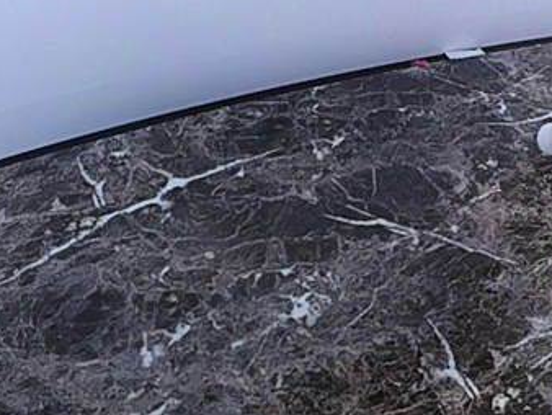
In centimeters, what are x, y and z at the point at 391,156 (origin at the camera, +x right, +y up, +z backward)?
(11.0, 4.9, -52.6)

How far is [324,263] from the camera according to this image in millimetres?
434

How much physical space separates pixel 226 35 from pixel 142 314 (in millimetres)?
297

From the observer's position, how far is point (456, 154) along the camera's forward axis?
538mm

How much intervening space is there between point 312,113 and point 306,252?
179mm

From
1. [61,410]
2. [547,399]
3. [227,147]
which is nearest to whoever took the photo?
[61,410]

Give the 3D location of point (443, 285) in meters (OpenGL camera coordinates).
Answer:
(0.133, -0.060, -0.427)

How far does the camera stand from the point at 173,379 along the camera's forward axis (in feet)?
1.171

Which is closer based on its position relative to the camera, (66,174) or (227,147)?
(66,174)

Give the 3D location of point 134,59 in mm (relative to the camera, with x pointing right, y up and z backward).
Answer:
(-134, 143, -515)

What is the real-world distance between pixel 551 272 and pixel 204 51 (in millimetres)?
387

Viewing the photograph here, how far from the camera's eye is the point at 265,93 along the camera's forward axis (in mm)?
581

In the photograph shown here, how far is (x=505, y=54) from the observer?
0.693 m

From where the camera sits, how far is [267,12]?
54.6 cm

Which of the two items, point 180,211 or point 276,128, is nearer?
point 180,211

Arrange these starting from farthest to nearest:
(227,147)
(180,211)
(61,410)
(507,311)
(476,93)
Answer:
(476,93) > (227,147) > (180,211) > (507,311) > (61,410)

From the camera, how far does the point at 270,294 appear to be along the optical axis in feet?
1.346

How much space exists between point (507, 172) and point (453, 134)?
0.069 m

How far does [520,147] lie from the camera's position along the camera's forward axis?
55.5 cm

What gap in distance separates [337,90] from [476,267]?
0.250 m

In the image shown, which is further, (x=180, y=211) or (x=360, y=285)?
(x=180, y=211)

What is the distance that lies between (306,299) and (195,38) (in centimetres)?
28.2

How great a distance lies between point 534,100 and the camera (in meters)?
0.622
